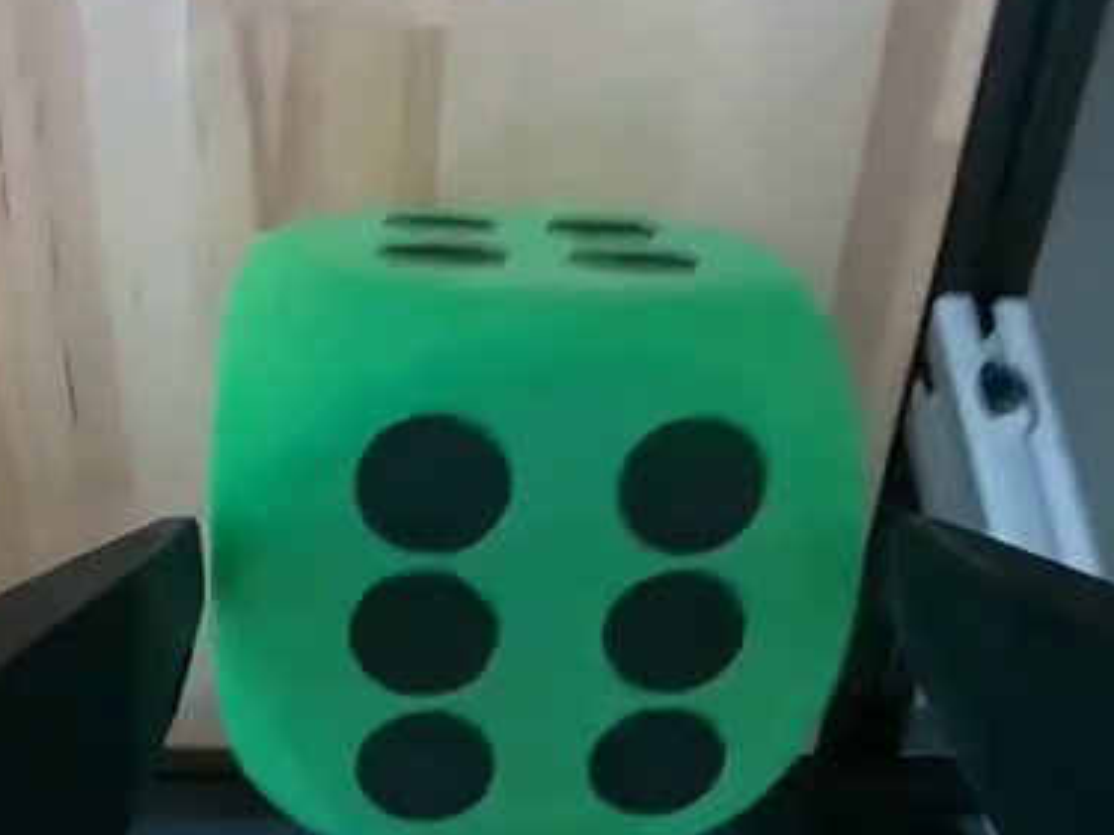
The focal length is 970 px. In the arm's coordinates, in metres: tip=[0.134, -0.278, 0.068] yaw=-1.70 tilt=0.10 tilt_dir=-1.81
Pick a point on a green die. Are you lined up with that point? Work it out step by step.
Green die: at (533, 595)
Where the gripper would land: (554, 551)
Error right in the image: about -0.003 m
Error up in the image: about -0.004 m
Image right, in the arm's axes = (cos(yaw), sin(yaw)) = (cos(-1.70), sin(-1.70)) = (-0.129, -0.992)
Image up, in the arm's axes = (-sin(yaw), cos(yaw)) = (0.992, -0.129)
Move = error right * image right + error up * image up = -0.003 * (-0.129, -0.992) + (-0.004) * (0.992, -0.129) = (-0.004, 0.003) m
Goal = tip + move = (0.134, -0.278) + (-0.004, 0.003) = (0.130, -0.275) m
Length of the move = sqrt((-0.004)^2 + 0.003^2) = 0.005 m
Lined up (within 0.02 m)? 0.005 < 0.02, so yes
